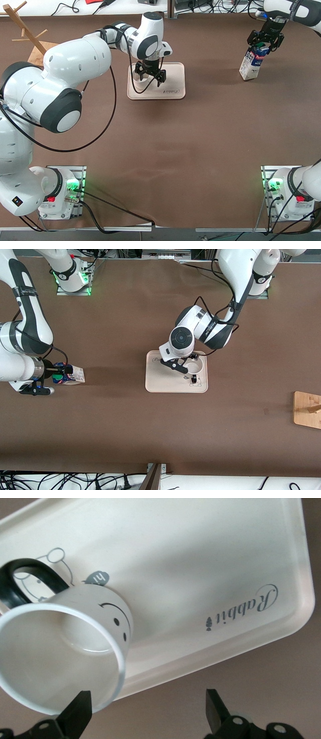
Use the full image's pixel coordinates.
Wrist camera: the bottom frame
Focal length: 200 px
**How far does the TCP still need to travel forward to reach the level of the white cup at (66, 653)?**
43mm.

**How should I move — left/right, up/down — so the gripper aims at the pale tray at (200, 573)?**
51mm to the right and 107mm up.

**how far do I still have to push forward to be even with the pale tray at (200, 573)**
47mm.

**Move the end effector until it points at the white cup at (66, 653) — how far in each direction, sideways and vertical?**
92mm to the left and 23mm up.

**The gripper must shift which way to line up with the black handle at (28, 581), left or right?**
Left.

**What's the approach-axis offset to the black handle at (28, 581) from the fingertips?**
44mm.

